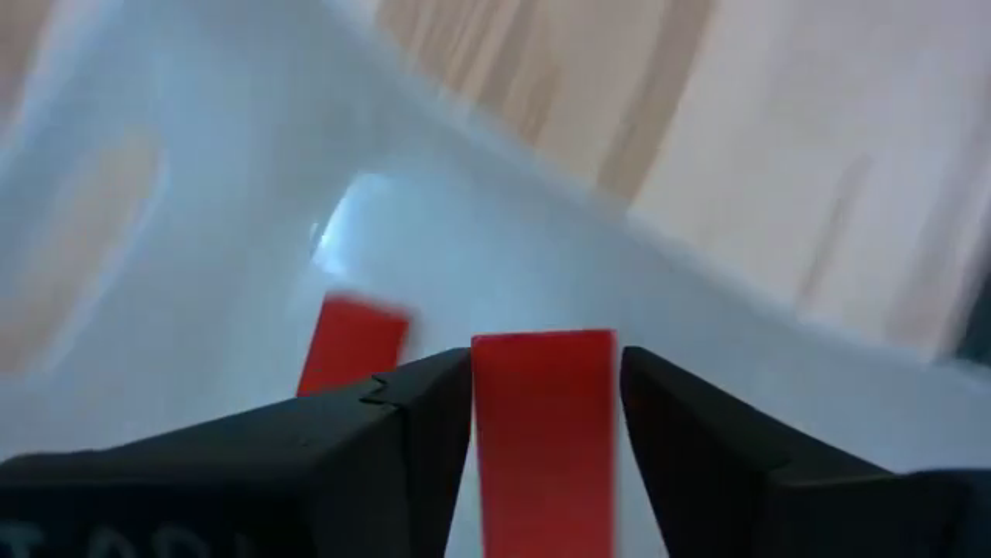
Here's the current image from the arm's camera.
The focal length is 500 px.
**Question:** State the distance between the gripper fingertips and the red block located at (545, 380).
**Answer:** Around 1.2 cm

